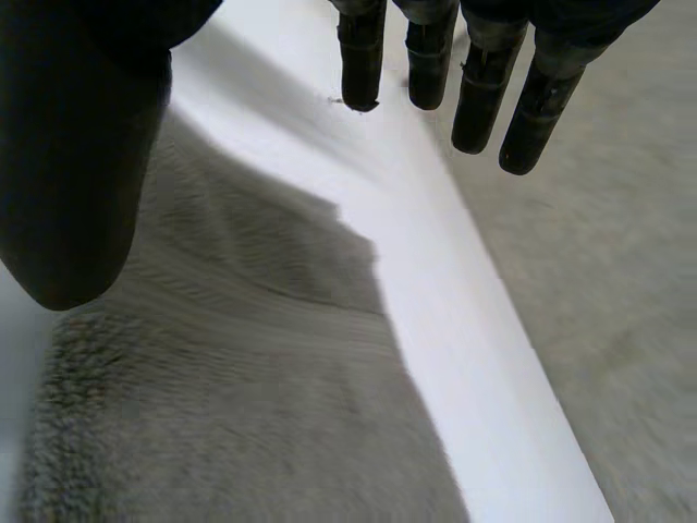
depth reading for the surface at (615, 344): 55.6 cm
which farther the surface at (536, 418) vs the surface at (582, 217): the surface at (582, 217)
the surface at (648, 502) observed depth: 50.6 cm
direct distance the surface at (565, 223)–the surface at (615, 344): 17.9 cm
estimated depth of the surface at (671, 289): 52.9 cm
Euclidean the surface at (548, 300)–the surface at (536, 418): 19.5 cm
